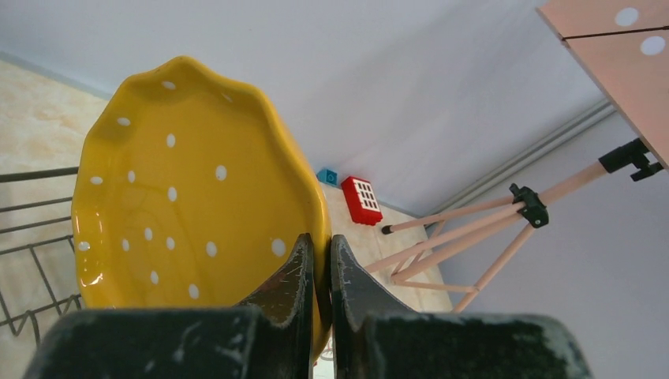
Please tell me the depth of pixel <383, 136> as seen from the camera.
1. 113 centimetres
2. 68 centimetres
2.
Say whether the yellow-orange dotted plate located at <189, 190> is located less than 40 centimetres from the camera that shot this.
1. No
2. Yes
2.
camera to pixel <231, 43> distance pls
1. 29 centimetres
2. 48 centimetres
2.
